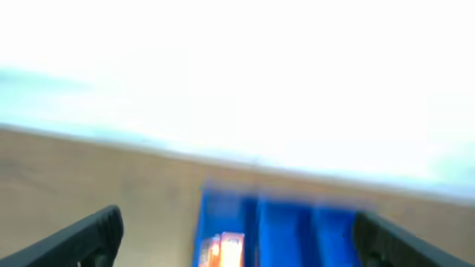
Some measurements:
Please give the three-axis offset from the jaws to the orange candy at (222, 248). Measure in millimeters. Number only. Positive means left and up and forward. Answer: 30, -278, 201
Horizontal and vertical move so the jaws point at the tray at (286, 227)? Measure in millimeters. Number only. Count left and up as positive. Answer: -90, -308
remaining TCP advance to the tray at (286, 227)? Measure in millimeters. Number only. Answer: 282
